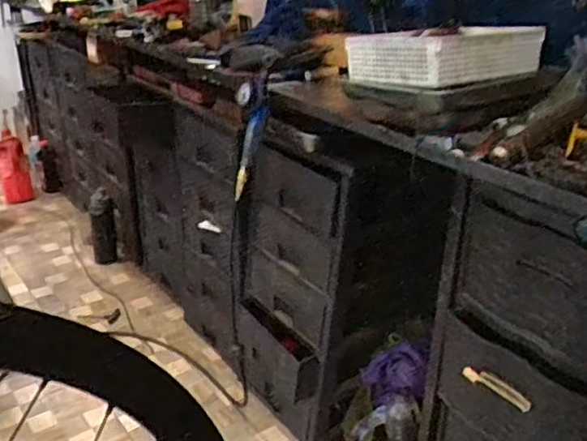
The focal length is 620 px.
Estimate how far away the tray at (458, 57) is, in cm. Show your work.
Edges: (348, 65), (541, 50)
True span ≈ 38.3 cm
Apparent span = √((541 - 348)² + (65 - 50)²) = 194 px
Distance = focal length · true span / apparent span = 620 · 38.3 / 194 = 122.4 cm
